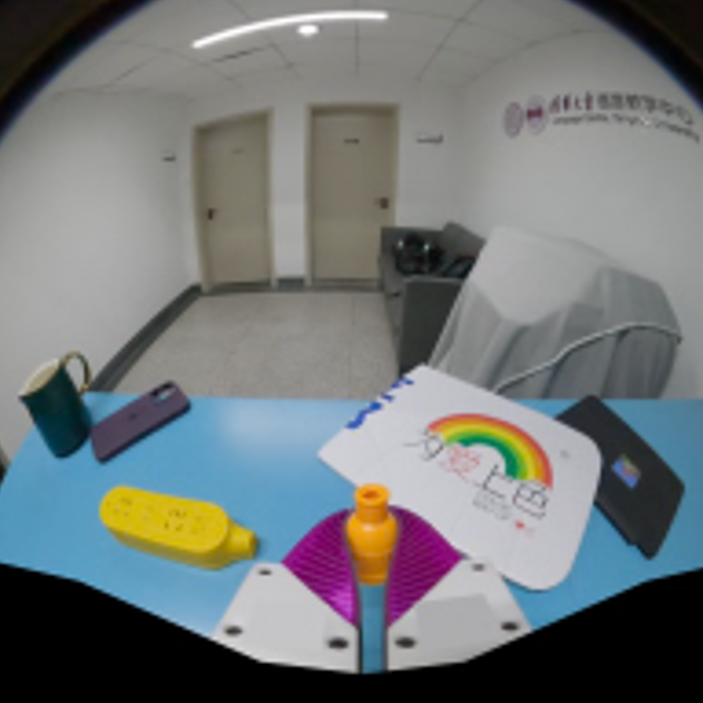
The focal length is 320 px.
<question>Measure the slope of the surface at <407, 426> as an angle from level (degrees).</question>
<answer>2°</answer>
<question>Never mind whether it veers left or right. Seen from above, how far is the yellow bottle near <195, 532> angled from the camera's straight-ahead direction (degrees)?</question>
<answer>89°</answer>
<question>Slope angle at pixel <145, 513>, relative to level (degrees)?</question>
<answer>2°</answer>
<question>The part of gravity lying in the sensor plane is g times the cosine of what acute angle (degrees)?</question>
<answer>31°</answer>
